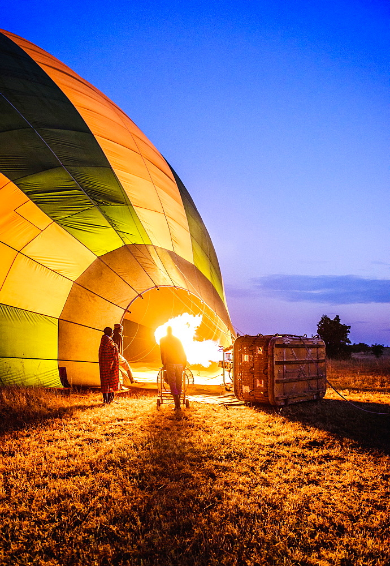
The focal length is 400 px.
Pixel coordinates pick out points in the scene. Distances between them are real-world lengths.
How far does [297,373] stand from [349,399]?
131cm

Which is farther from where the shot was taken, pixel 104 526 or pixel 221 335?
pixel 221 335

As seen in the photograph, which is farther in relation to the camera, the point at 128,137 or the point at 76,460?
the point at 128,137

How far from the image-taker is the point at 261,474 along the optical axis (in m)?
3.61

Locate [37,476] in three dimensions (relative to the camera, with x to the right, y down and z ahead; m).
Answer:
(-1.42, 1.73, 3.55)

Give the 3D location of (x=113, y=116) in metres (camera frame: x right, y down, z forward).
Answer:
(-2.04, -4.17, 9.97)

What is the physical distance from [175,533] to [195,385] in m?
6.44

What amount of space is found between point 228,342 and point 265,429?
17.1ft

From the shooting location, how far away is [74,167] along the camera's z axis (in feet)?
26.1

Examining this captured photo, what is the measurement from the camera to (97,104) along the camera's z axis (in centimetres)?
968

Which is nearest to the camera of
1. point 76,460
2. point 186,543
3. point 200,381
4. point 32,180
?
point 186,543

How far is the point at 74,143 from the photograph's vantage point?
8.22 m

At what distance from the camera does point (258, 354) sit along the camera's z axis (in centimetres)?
683

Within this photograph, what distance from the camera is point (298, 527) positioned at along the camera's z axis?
107 inches

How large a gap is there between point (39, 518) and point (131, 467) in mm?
1040

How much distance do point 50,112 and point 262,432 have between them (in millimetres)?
7377

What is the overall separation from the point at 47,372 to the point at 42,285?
159cm

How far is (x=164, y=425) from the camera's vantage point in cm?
533

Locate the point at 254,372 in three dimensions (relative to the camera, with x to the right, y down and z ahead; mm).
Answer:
(1023, 1542, 6871)

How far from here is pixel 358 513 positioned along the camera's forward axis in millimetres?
2953

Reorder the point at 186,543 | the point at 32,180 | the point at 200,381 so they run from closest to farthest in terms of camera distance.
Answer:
the point at 186,543 < the point at 32,180 < the point at 200,381

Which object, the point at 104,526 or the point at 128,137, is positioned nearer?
the point at 104,526

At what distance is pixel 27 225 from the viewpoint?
289 inches
